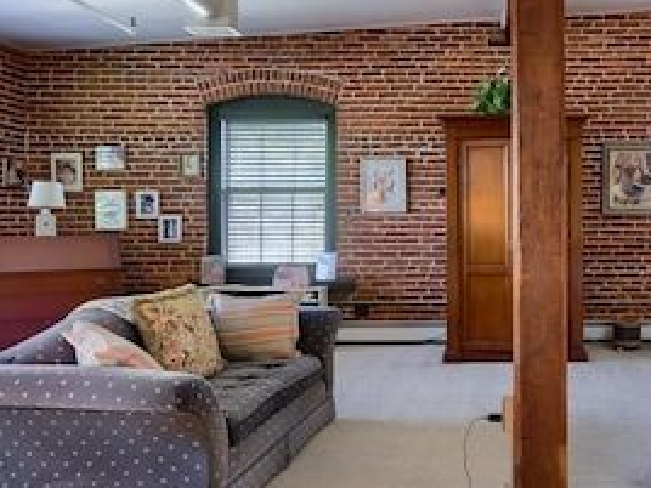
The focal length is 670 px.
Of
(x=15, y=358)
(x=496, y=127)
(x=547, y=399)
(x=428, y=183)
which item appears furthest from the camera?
(x=428, y=183)

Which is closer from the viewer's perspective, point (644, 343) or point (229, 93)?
point (644, 343)

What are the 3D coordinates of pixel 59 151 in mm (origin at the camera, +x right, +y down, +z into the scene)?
(-2370, -884, 7221)

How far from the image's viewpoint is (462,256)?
17.8ft

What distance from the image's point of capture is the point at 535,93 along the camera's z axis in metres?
2.34

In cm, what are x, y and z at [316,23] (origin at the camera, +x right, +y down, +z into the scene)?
(-1, -200, 626)

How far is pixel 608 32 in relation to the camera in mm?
5748

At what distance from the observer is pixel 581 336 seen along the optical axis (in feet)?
17.3

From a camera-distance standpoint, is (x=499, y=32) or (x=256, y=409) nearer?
(x=256, y=409)

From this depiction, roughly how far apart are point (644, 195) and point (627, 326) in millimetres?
1223

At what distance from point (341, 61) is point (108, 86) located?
7.31 ft

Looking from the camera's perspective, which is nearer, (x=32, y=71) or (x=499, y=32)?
(x=499, y=32)

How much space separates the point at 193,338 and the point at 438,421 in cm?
145

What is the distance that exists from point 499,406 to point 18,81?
551cm

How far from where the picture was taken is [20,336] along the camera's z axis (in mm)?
6052

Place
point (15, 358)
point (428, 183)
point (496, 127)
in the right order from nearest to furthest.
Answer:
point (15, 358), point (496, 127), point (428, 183)

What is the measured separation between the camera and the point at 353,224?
649 centimetres

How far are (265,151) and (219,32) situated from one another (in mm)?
1499

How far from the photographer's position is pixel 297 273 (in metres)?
6.31

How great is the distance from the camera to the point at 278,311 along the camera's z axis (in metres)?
3.94

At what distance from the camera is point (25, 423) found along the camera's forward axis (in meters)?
2.84

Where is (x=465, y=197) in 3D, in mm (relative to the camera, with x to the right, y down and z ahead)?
(1171, -384, 5414)

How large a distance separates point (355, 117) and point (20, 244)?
2.90 m
